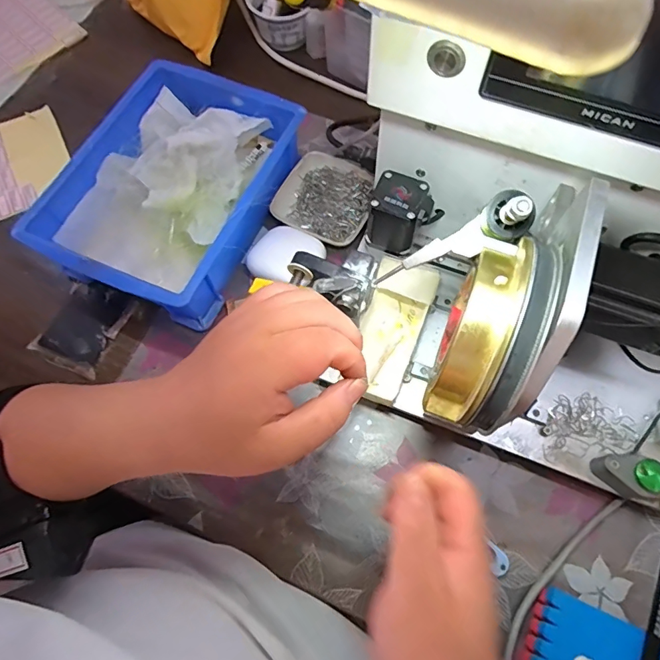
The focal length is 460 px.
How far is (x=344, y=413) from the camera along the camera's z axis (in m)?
0.242

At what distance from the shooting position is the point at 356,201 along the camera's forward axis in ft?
1.605

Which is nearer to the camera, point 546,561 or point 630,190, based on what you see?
point 630,190

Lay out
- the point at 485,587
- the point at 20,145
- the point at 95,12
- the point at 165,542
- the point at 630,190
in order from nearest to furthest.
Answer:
the point at 485,587 → the point at 630,190 → the point at 165,542 → the point at 20,145 → the point at 95,12

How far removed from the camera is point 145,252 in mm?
476

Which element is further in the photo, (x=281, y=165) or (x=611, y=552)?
(x=281, y=165)

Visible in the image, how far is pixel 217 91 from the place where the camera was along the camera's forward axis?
0.507m

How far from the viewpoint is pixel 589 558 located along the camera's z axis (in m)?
0.368

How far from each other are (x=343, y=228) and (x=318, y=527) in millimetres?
289

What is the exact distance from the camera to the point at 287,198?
499 millimetres

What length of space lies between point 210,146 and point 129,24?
1.186 ft

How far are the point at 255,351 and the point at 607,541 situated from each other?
34.6cm

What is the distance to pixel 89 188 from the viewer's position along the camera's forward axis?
471mm

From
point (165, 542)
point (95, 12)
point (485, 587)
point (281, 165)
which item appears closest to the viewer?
point (485, 587)

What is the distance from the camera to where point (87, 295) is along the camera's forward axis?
0.479 metres

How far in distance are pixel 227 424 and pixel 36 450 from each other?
125mm

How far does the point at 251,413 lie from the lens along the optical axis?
0.719 feet

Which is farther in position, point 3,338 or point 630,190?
point 3,338

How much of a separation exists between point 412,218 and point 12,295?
410mm

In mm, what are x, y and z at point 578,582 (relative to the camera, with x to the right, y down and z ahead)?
(199, 201, 362)

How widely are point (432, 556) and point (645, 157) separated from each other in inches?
9.61

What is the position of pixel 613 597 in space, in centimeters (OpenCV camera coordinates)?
(22.5, 21.2, 36.0)

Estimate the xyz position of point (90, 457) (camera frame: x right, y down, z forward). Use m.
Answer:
(-0.130, 0.070, 0.256)
